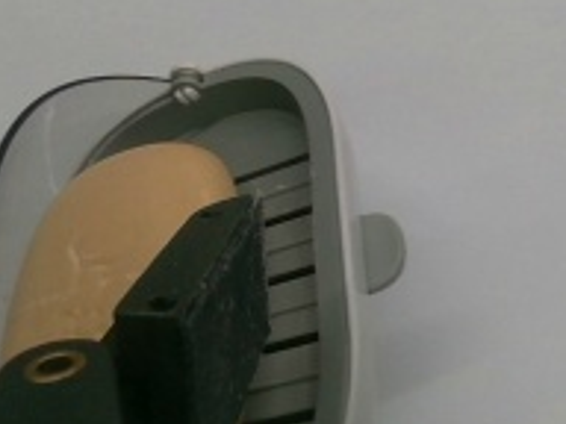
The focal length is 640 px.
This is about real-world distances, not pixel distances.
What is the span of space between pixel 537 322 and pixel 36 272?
0.461 feet

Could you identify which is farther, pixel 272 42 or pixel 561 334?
pixel 272 42

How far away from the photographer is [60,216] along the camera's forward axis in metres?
0.16

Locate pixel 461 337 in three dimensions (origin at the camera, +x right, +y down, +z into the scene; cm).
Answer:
(5.4, 3.8, 19.0)

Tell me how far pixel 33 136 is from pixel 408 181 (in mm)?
118

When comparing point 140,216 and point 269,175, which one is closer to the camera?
point 140,216

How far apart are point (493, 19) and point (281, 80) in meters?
0.14

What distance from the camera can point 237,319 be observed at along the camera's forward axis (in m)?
0.09

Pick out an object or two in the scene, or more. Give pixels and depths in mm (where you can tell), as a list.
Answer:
- tan soap bar [107,248]: 141 mm
- grey soap dish [322,216]

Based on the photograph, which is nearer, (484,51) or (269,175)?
(269,175)

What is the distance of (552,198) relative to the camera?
215mm

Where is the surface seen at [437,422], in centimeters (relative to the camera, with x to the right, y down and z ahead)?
(4.4, 6.0, 17.7)

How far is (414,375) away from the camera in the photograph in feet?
0.61

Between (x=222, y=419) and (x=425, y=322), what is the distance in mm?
125

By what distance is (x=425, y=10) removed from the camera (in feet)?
0.88

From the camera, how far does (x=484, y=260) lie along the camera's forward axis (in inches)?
8.00

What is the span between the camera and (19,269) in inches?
6.29

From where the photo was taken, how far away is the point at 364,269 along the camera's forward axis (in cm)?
14.1
